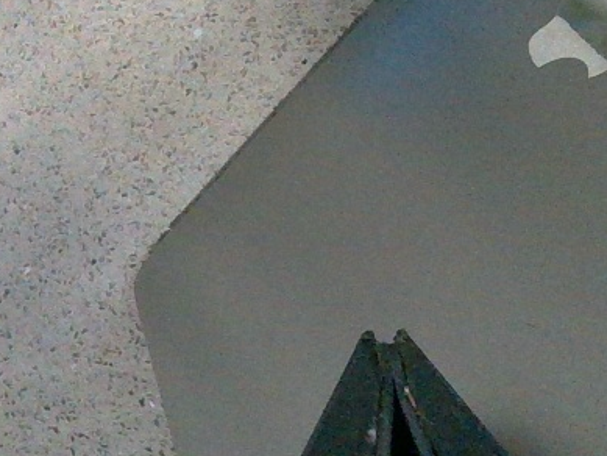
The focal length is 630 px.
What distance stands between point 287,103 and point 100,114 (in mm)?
85

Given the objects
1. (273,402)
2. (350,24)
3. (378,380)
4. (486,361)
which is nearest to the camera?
(378,380)

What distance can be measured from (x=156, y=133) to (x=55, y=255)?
66mm

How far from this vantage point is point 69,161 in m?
0.27

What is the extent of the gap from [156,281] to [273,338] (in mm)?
53

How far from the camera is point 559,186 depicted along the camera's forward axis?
0.20 metres

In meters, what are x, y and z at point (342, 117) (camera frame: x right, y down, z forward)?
(0.015, -0.041, 0.231)

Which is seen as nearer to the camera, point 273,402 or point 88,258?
point 273,402

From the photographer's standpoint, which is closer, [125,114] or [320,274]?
[320,274]

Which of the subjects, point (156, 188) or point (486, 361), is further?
point (156, 188)

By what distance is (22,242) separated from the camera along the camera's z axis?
0.875ft

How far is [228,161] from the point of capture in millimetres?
245

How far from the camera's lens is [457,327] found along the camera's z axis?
0.649 ft

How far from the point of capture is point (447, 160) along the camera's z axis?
21.4 centimetres

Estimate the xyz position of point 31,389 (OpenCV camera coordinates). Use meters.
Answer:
(-0.109, 0.065, 0.251)

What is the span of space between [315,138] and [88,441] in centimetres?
14.4

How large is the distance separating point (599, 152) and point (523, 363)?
2.80 inches

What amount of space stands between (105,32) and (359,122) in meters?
0.13

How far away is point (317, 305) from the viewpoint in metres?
0.22

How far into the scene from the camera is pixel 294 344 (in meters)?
0.22

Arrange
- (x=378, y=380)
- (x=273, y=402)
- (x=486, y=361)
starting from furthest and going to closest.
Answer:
1. (x=273, y=402)
2. (x=486, y=361)
3. (x=378, y=380)

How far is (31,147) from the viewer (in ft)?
0.90

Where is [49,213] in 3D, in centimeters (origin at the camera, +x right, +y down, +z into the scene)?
(-10.7, -0.6, 26.5)
